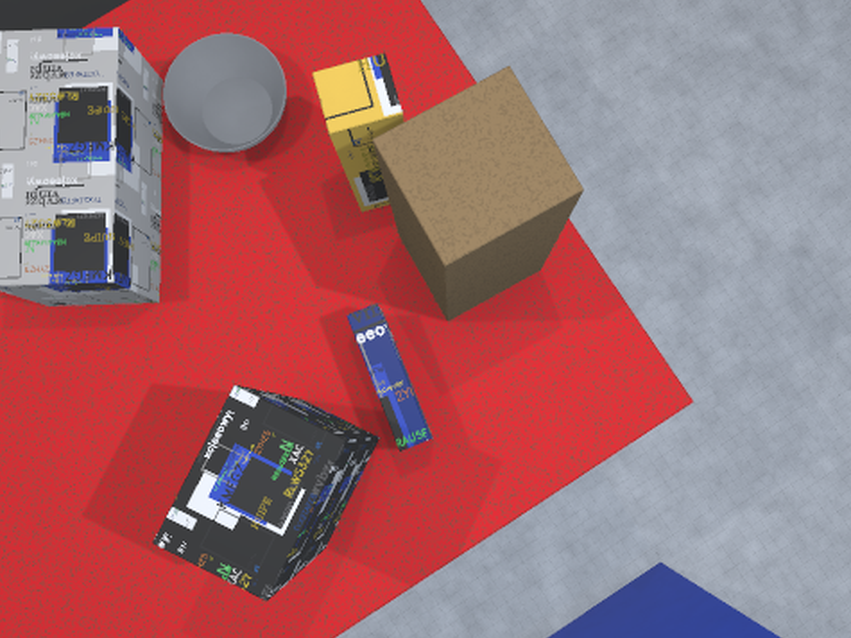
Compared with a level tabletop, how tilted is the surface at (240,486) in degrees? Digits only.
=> 0
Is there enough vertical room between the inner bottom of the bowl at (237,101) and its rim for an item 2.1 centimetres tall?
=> yes
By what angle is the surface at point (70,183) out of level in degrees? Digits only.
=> 0
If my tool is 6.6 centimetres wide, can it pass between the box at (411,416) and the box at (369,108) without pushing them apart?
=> yes
